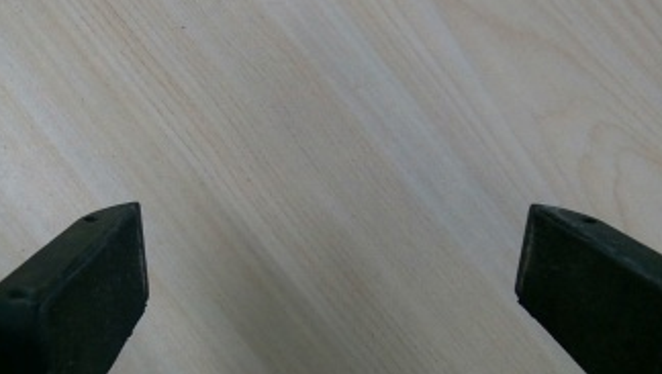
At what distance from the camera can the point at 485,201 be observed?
15.3 cm

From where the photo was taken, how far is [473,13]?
161 millimetres

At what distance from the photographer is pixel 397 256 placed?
0.476 feet

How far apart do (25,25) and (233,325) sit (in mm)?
115

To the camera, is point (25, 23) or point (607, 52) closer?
point (25, 23)

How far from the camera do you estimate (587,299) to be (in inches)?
3.19

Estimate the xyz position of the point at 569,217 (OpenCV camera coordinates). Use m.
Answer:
(0.045, 0.006, 0.089)

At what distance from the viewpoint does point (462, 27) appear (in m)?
0.160

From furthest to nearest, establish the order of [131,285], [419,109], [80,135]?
[419,109], [80,135], [131,285]

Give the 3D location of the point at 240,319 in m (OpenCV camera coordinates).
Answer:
(-0.028, 0.041, 0.134)

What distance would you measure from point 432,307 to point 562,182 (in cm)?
6.3

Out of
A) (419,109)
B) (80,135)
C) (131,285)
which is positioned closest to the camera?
(131,285)

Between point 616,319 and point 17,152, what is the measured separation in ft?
0.505

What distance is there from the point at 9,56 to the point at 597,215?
0.200 meters

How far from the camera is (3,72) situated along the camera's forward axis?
12.9cm

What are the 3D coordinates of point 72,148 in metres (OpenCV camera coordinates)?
(-0.080, -0.012, 0.130)

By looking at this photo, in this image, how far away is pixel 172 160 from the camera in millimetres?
136

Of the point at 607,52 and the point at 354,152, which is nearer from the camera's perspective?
the point at 354,152

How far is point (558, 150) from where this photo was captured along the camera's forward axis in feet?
0.526

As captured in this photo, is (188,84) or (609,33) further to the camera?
(609,33)

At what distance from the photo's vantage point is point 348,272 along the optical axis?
0.142m

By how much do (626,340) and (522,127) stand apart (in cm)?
9.8

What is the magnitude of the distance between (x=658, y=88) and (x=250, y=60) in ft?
0.483
